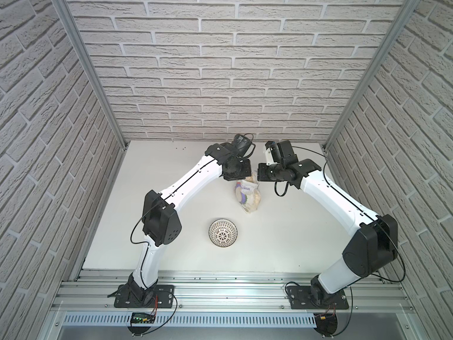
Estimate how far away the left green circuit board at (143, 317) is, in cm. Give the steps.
Opposite edges: (131, 317), (155, 317)
Actual size ≈ 8.6 cm
Size in the image = 155 − 131 = 24 px
Focal length ≈ 210 px
Depth = focal length × actual size ÷ size in the image = 210 × 8.6 ÷ 24 = 75.2 cm
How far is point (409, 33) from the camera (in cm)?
74.6
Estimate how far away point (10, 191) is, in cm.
57.0
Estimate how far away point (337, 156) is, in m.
1.175
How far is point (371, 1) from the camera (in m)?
0.740
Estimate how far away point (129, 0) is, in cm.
73.4
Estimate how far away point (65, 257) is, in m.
0.790
